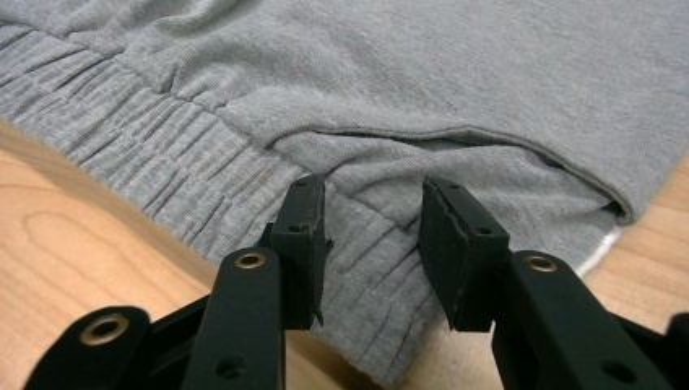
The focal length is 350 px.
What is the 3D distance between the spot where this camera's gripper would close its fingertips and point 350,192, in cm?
1.9

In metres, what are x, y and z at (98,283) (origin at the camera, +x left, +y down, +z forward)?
(0.094, 0.034, 0.135)

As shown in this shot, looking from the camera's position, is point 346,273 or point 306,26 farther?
point 306,26

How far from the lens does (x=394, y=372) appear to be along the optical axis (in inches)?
3.70

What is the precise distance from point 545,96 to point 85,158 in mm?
199

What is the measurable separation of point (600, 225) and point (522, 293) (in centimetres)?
8.7

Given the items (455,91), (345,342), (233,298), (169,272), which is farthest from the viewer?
(455,91)

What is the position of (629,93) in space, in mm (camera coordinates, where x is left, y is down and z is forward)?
(-135, -48, 165)

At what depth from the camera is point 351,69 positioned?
0.167 meters

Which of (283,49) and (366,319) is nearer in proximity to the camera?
(366,319)

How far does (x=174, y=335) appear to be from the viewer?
63 millimetres

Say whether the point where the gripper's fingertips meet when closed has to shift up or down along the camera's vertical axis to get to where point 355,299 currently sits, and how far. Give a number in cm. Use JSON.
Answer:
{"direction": "down", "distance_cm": 2.3}

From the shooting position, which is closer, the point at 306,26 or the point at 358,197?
the point at 358,197

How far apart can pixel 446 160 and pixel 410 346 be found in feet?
0.229

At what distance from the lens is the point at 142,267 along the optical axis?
0.452 ft

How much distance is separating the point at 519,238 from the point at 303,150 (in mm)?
83

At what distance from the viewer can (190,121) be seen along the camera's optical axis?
0.149 m

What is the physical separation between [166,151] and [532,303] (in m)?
0.134

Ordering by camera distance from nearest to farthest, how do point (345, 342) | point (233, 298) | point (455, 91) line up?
point (233, 298) → point (345, 342) → point (455, 91)

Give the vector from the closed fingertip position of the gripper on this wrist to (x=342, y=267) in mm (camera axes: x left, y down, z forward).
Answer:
(9, 16, -4)

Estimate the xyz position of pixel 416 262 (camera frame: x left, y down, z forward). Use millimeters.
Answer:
(-23, 21, 110)

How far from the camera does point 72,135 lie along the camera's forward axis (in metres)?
0.143

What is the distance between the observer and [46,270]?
13.7 centimetres

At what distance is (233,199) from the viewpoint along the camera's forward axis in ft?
0.411

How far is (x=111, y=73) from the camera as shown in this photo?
16.5cm

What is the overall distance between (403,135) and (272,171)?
54 millimetres

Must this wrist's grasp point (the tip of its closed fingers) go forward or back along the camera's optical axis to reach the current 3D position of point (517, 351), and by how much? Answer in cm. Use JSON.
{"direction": "back", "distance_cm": 4.6}
